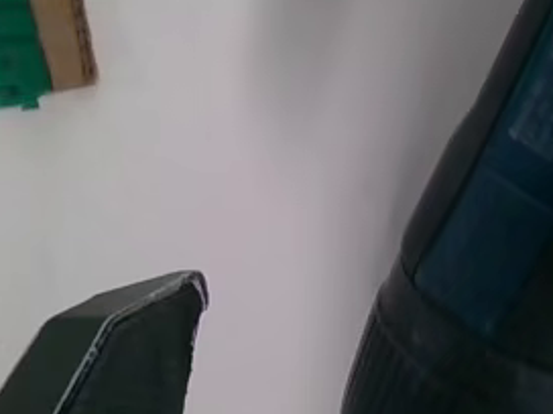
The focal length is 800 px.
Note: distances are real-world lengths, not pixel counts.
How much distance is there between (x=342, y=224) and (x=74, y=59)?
7.3 centimetres

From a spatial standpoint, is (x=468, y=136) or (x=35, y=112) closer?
(x=468, y=136)

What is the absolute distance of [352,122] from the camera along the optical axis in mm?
148

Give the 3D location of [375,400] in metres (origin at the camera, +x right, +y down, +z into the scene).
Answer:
(0.015, 0.029, 0.119)

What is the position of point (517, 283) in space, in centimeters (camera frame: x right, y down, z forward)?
(3.2, 1.0, 10.2)

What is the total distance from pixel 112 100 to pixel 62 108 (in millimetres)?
15

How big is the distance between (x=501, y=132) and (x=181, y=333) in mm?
48

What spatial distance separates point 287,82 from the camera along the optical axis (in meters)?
0.15

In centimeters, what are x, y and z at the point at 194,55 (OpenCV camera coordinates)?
(-1.6, -3.0, 16.4)

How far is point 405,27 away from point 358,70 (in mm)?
12

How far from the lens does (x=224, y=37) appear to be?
0.16 metres

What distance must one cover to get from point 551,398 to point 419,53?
6.3 centimetres

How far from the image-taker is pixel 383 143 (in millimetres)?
145

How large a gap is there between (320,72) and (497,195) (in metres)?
0.06

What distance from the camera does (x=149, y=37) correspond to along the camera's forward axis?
6.70 inches

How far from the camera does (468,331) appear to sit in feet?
0.35

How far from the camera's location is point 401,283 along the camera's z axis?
0.12 metres

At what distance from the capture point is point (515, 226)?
101mm

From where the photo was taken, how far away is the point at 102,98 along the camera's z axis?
182mm
